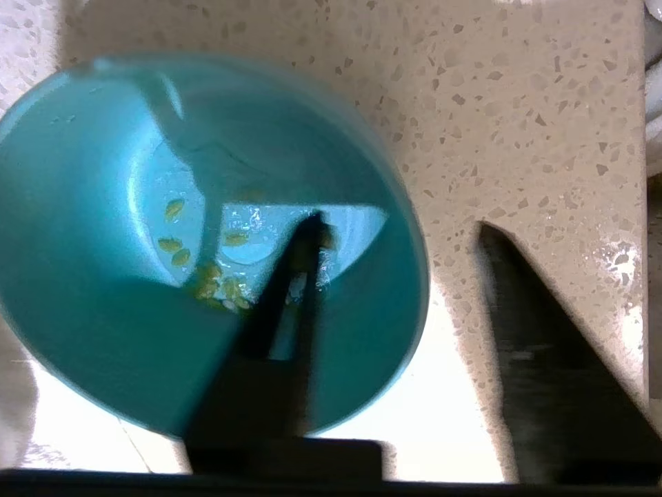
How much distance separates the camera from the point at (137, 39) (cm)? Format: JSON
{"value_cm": 13.4}
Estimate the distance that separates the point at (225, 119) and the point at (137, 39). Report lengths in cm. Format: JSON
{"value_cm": 3.7}
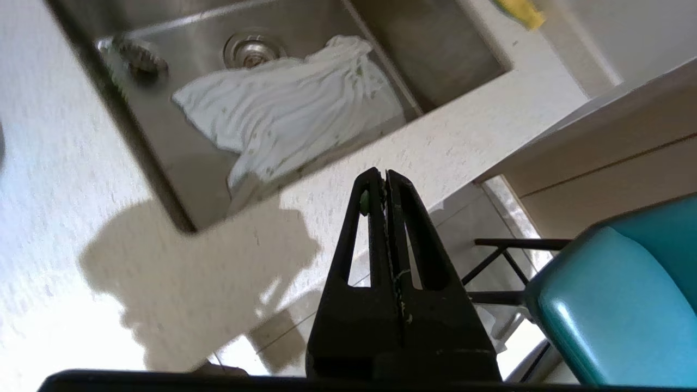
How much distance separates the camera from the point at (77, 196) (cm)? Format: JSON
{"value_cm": 30.1}
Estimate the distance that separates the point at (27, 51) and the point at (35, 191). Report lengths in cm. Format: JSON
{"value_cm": 13.4}
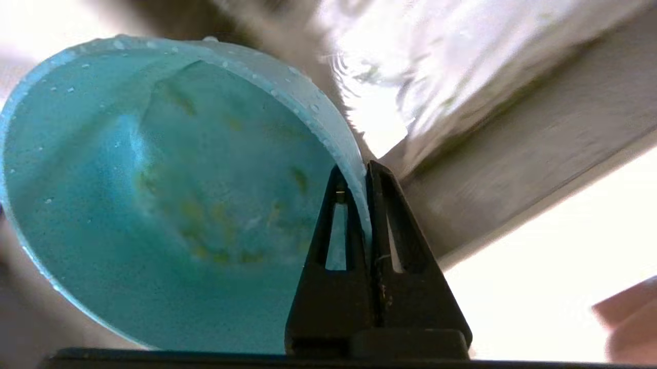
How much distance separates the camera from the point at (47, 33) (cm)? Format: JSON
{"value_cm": 25.7}
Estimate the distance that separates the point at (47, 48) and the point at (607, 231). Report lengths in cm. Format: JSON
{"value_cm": 47.6}
